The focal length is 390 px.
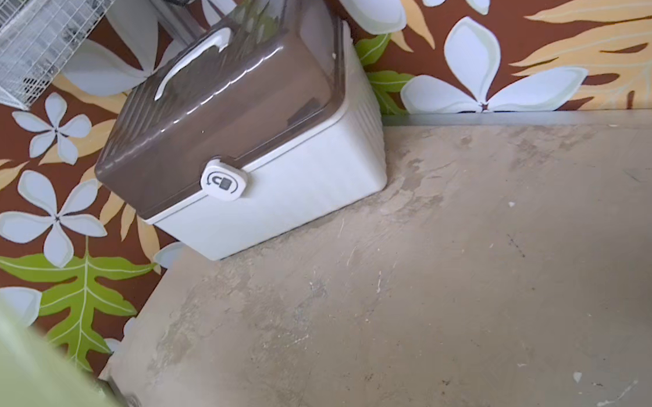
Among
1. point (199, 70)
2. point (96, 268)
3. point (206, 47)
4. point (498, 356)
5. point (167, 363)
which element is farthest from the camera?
point (96, 268)

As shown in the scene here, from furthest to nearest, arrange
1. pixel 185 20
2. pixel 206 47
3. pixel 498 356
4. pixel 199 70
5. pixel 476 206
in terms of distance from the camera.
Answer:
1. pixel 185 20
2. pixel 206 47
3. pixel 199 70
4. pixel 476 206
5. pixel 498 356

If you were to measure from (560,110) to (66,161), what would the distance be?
2.275 feet

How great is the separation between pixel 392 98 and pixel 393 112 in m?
0.022

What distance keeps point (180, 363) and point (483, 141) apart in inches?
19.00

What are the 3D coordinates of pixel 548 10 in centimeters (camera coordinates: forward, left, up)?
(39.4, -20.4, 16.3)

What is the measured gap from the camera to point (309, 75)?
0.391 m

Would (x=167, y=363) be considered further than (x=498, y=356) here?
Yes

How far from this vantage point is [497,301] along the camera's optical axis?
0.352 m

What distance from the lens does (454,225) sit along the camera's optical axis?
0.424m

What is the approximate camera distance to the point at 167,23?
27.88 inches

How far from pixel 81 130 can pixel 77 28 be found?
200 mm

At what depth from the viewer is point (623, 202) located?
348mm

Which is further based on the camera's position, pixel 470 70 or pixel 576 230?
pixel 470 70

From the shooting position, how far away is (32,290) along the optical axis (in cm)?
59.5

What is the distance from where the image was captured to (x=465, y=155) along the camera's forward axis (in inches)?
18.56

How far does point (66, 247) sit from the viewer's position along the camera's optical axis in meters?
0.625

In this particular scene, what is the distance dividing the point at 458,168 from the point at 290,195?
0.660ft

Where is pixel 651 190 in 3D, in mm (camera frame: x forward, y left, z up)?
(342, -271, 8)

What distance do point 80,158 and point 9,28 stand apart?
8.33 inches

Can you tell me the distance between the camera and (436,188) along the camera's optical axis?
467 millimetres

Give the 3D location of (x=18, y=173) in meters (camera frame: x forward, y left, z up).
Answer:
(0.575, 0.460, 0.040)

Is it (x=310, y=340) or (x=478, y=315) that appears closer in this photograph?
(x=478, y=315)
